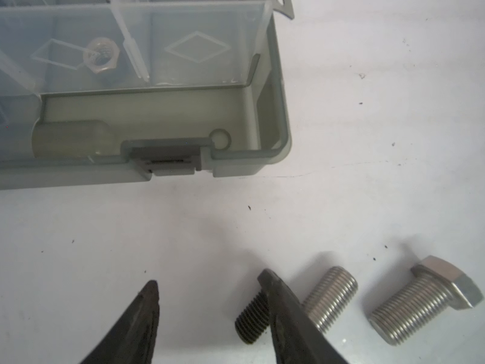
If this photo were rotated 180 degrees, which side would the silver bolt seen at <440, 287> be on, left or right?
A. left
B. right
A
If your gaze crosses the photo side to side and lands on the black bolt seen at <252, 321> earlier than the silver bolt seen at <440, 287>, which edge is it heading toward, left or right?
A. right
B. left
A
